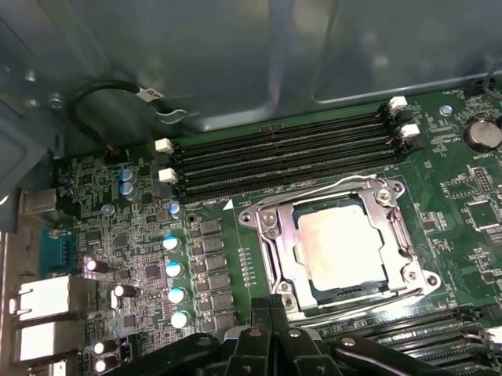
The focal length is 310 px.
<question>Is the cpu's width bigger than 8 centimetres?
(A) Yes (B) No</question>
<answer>(B) No</answer>
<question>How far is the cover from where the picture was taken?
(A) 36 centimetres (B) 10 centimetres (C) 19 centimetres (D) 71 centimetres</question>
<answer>(C) 19 centimetres</answer>
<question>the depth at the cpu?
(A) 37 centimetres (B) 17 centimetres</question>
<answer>(B) 17 centimetres</answer>
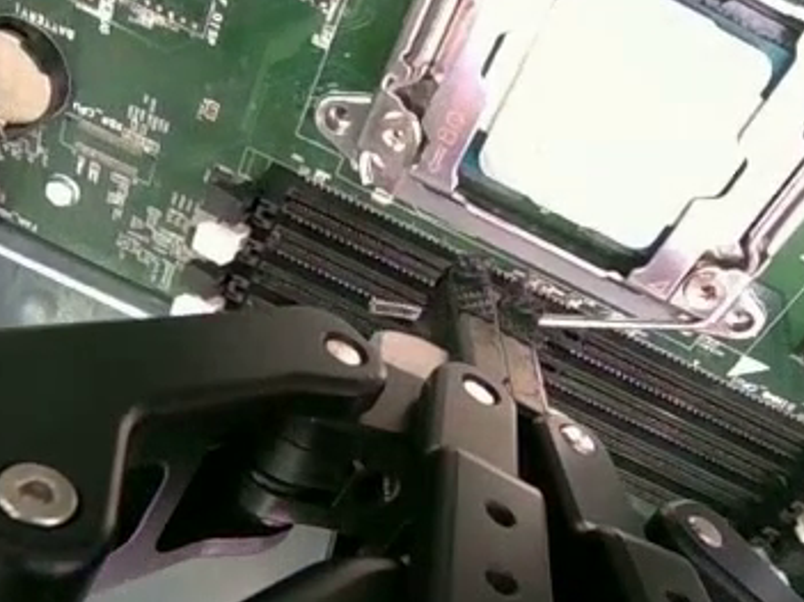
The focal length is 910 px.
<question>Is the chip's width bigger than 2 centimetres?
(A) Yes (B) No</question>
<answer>(A) Yes</answer>
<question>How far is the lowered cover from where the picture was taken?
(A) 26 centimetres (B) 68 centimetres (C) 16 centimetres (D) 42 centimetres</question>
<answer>(C) 16 centimetres</answer>
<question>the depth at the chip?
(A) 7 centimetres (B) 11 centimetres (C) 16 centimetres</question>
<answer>(C) 16 centimetres</answer>
